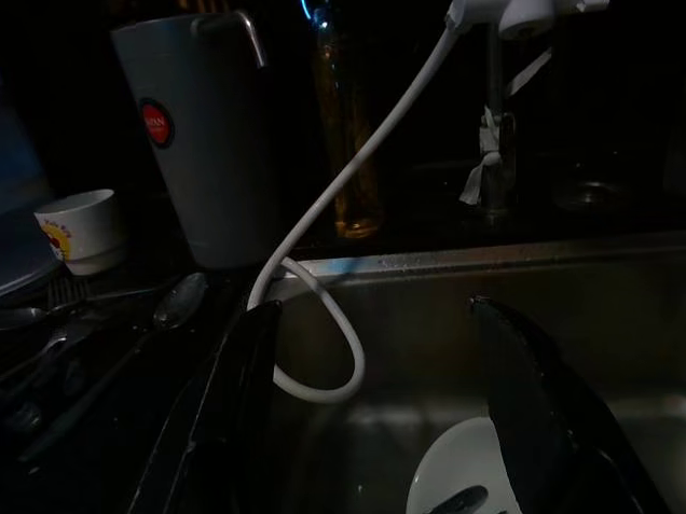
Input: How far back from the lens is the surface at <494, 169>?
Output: 0.424 meters.
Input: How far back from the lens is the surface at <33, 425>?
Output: 0.273 meters.
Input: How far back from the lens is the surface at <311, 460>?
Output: 0.459 meters.
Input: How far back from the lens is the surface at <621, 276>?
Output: 0.419 meters.
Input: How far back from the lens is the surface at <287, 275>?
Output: 0.466 meters.
